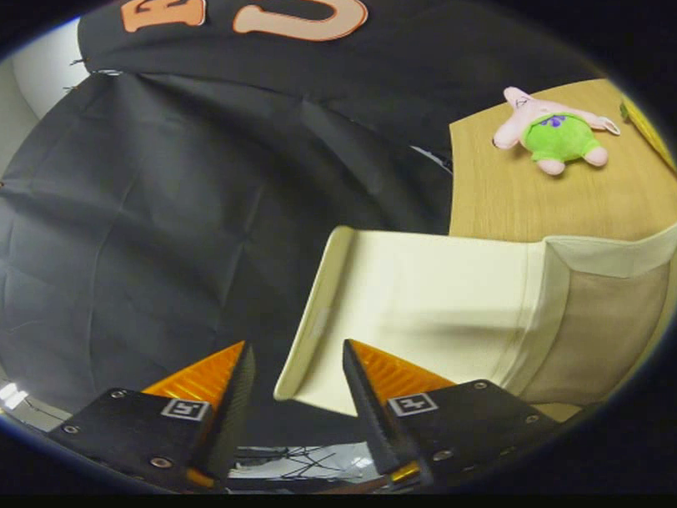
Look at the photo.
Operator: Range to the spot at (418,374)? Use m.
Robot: 0.103 m
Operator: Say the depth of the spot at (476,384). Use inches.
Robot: 3.1 in
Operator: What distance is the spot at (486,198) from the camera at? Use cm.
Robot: 43.7 cm
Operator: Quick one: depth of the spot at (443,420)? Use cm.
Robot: 6.3 cm
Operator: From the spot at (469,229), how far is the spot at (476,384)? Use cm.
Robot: 44.0 cm
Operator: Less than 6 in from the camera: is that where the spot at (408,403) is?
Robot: yes
